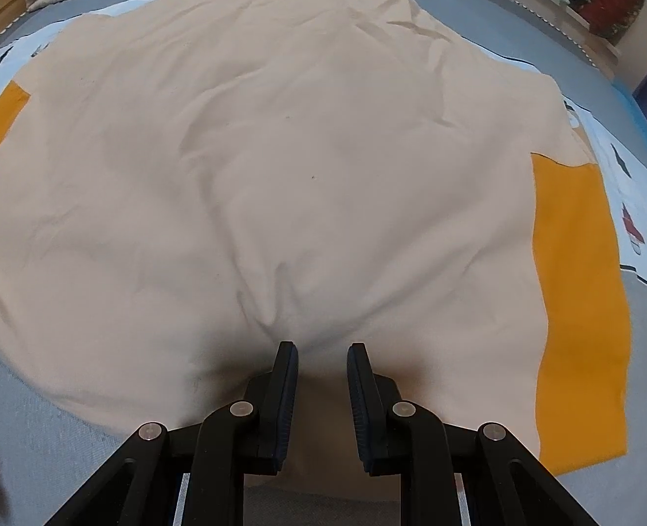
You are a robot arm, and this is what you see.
**Question:** Can you see a large cream shirt? Reply YES or NO.
**Answer:** YES

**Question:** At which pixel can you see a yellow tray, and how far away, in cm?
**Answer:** yellow tray not found

**Question:** Estimate how far from the lens point 151,310 is.
**Answer:** approx. 11.9 cm

